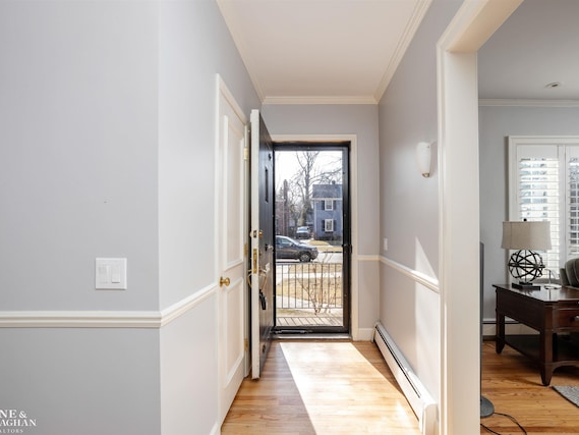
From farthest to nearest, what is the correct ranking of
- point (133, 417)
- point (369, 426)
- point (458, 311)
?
point (369, 426)
point (458, 311)
point (133, 417)

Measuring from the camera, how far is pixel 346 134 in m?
3.36

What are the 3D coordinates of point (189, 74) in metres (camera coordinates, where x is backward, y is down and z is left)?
(-1.44, -0.65, 0.46)

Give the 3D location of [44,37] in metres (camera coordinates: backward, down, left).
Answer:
(-1.19, -0.67, 0.91)

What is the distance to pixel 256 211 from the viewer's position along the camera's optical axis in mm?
2351

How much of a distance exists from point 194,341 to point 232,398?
97cm

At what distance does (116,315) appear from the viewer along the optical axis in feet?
3.79

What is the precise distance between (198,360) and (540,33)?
306 cm

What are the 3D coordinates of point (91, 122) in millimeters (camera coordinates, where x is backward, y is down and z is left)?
(-1180, -353, 737)

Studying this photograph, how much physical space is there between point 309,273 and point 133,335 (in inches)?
105

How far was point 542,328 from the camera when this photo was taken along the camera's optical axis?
2324 millimetres

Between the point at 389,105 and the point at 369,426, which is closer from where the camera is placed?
the point at 369,426

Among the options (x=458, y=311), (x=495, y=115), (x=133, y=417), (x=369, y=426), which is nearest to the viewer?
(x=133, y=417)

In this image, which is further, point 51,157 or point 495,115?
point 495,115

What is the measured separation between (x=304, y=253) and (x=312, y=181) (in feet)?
2.71

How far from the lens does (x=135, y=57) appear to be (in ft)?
3.82

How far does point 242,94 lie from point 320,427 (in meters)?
2.41

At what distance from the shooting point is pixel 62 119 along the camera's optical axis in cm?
119

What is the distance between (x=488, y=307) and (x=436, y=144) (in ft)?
8.05

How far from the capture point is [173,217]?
1272 mm

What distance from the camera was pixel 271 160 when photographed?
3.00m

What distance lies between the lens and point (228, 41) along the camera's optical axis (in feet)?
6.85

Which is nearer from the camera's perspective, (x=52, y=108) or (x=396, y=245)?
(x=52, y=108)
